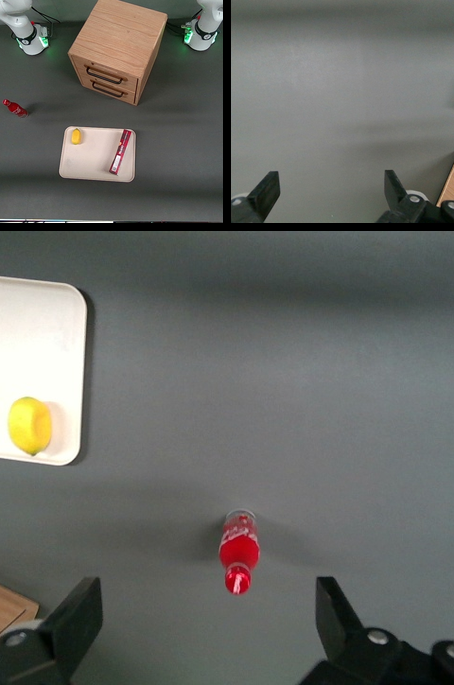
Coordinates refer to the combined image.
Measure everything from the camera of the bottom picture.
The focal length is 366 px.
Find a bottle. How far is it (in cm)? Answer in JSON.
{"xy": [239, 551], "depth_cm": 43.2}
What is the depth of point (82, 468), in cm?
57.0
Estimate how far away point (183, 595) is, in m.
0.594
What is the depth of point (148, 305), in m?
0.528
